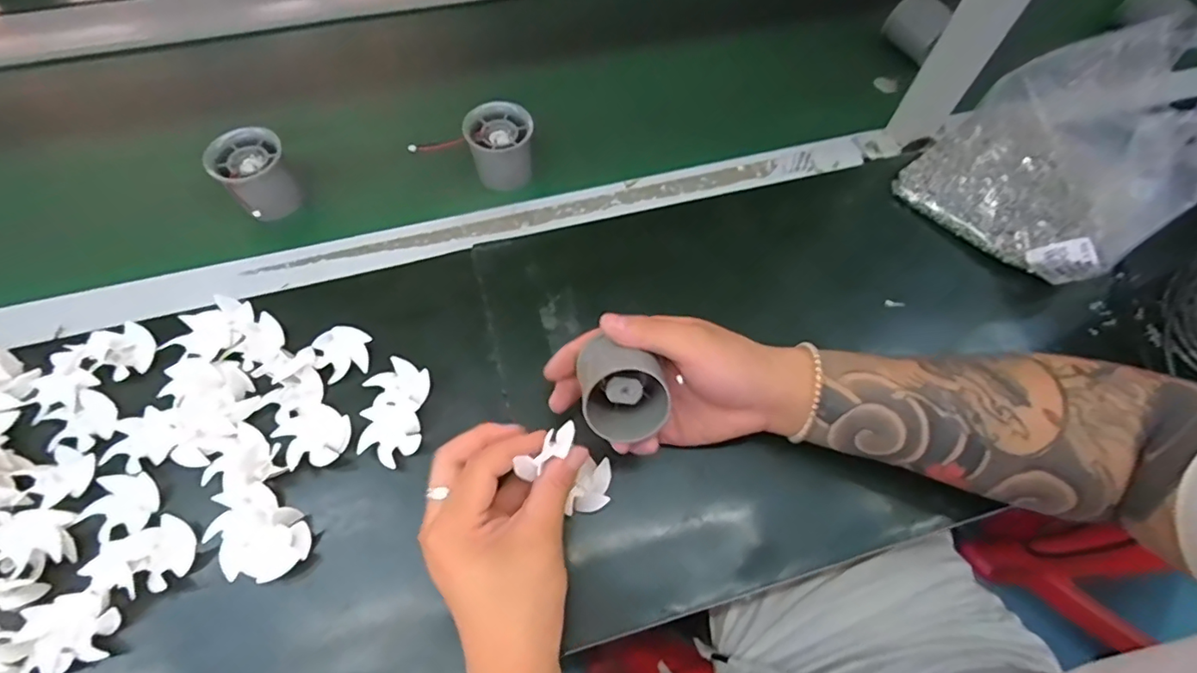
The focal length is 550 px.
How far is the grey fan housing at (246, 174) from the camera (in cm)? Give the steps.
Opposite edges: (231, 130), (270, 221)
Actual span: about 8.1 cm
Span in pixels = sqrt((270 - 231)^2 + (221 - 130)^2) = 99 px
Distance from the camera = focal length * actual span / span in pixels = 550 * 8.1 / 99 = 45.0 cm
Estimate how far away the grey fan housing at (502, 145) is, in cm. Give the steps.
Opposite edges: (497, 100), (497, 191)
Actual span: about 7.8 cm
Span in pixels = 191 - 100 = 91 px
Distance from the camera = focal length * actual span / span in pixels = 550 * 7.8 / 91 = 47.1 cm
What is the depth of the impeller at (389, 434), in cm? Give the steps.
Opposite edges: (388, 391), (388, 468)
Actual span: about 5.3 cm
Span in pixels = 468 - 391 = 77 px
Distance from the camera = focal length * actual span / span in pixels = 550 * 5.3 / 77 = 37.9 cm
